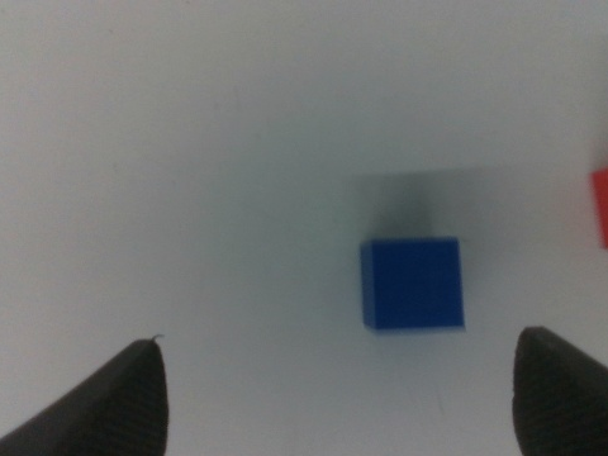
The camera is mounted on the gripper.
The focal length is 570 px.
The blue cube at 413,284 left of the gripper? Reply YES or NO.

NO.

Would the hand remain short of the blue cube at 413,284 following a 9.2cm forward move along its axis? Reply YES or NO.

YES.

